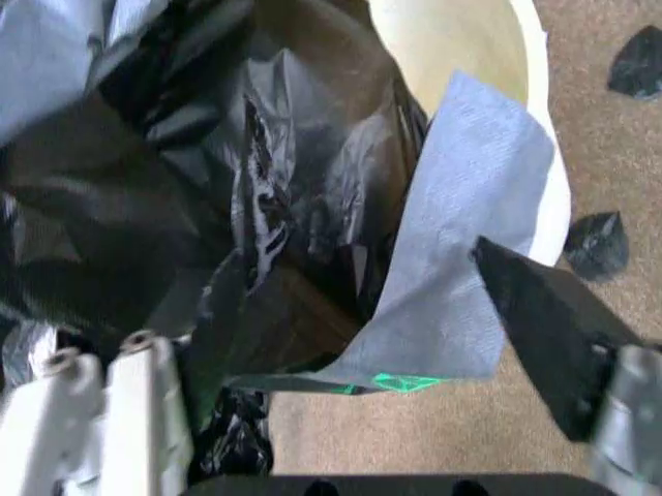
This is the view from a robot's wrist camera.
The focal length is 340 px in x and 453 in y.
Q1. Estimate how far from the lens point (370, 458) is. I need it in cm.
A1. About 57.2 centimetres.

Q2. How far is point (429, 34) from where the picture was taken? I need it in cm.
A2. About 35.0 centimetres.

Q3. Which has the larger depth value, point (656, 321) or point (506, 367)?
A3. Point (506, 367).

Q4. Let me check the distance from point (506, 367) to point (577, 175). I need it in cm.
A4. About 20.5 centimetres.

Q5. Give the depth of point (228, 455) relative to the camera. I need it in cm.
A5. About 75.0 centimetres.

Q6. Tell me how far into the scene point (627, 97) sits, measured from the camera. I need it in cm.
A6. About 39.8 centimetres.

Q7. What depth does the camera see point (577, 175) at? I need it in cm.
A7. About 42.2 centimetres.

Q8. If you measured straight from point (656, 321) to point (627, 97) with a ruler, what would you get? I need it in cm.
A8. About 19.9 centimetres.

